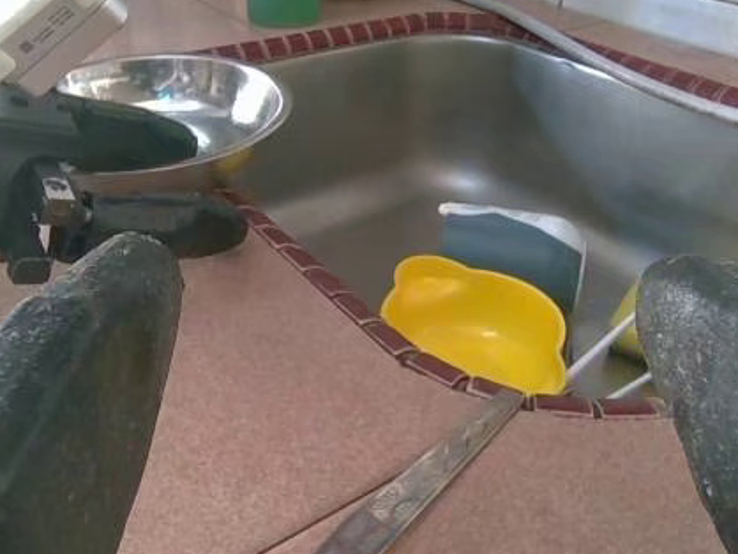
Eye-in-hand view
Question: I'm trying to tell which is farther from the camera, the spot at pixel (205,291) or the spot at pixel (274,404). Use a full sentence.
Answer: When the spot at pixel (205,291) and the spot at pixel (274,404) are compared by camera distance, the farther is the spot at pixel (205,291).

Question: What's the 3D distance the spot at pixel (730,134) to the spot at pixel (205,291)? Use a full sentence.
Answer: The estimated distance from the spot at pixel (205,291) to the spot at pixel (730,134) is 35.1 cm.

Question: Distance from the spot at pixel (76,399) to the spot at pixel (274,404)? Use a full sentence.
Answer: The spot at pixel (274,404) and the spot at pixel (76,399) are 15.1 cm apart.

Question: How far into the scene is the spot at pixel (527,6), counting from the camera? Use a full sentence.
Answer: The picture puts the spot at pixel (527,6) at a depth of 61.7 cm.

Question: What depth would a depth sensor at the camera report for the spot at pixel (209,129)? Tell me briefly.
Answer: The spot at pixel (209,129) sits 34.6 cm from the camera.

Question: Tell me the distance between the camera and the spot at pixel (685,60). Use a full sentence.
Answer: In this image, the depth of the spot at pixel (685,60) is roughly 50.1 cm.

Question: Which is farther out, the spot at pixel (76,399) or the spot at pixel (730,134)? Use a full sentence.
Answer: Between the spot at pixel (76,399) and the spot at pixel (730,134), the one lying at greater depth is the spot at pixel (730,134).

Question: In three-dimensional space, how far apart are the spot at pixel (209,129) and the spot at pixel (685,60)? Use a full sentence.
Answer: The real-world distance between the spot at pixel (209,129) and the spot at pixel (685,60) is approximately 35.4 cm.

